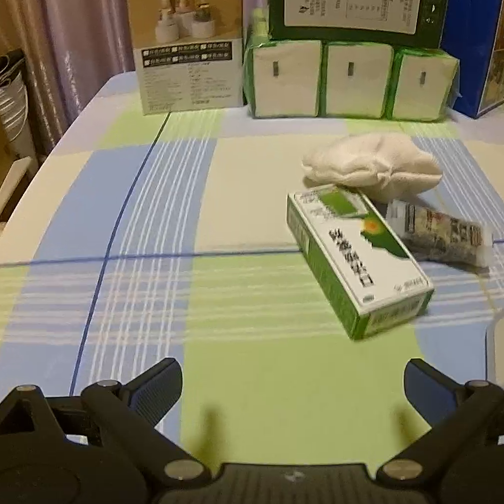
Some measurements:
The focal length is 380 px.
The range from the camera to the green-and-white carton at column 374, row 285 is twenty-two centimetres.
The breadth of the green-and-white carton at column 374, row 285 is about six centimetres.
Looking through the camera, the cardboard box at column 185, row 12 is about thirty-three centimetres away.
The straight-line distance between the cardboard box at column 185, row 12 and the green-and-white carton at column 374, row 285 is thirty-six centimetres.
